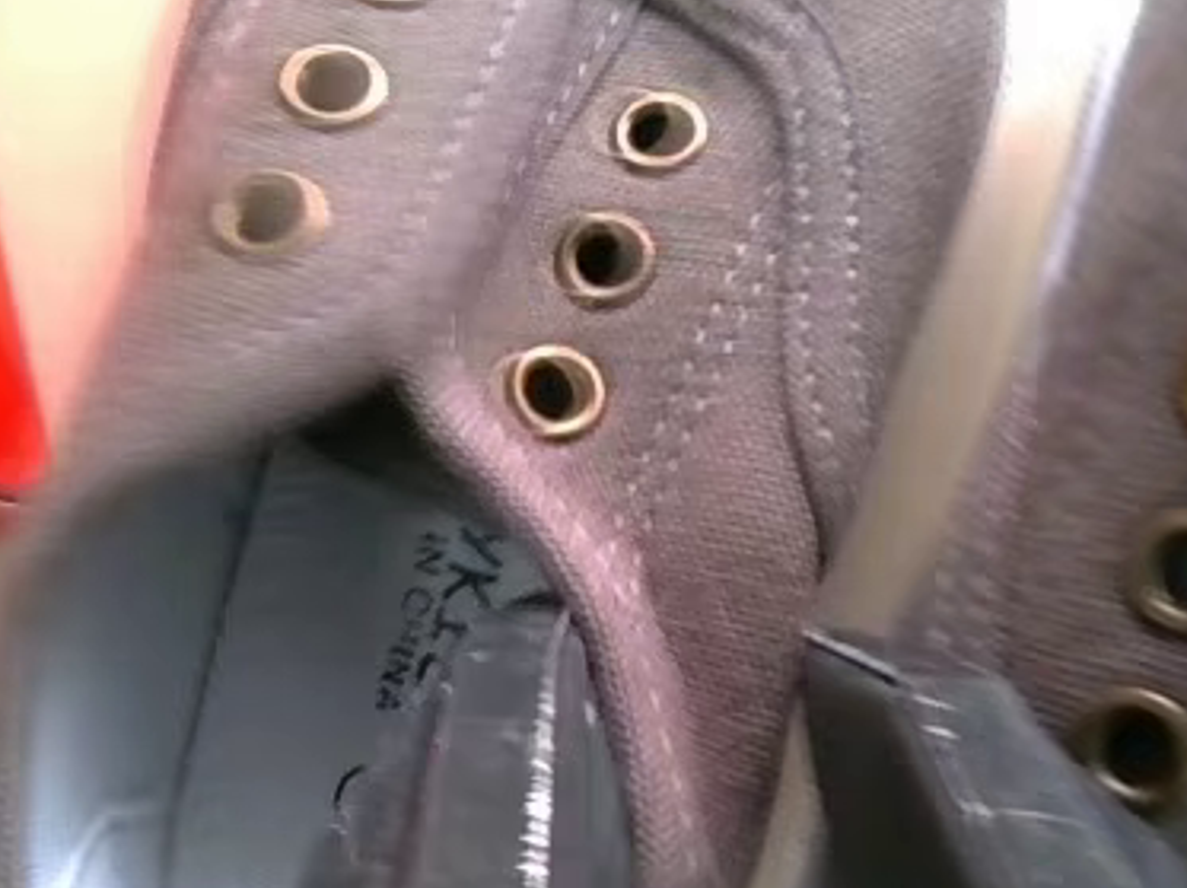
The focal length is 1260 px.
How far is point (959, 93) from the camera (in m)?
0.111
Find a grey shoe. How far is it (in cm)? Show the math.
Position in the image: (561, 157)
Edges: (89, 392), (804, 615)
Size in pixels = √((804 - 89)² + (615 - 392)²) = 749 px
Real size ≈ 5.8 cm
Distance = focal length × real size / size in pixels = 1260 × 5.8 / 749 = 9.8 cm
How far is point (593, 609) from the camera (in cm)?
9.9
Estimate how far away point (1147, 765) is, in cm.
9.8
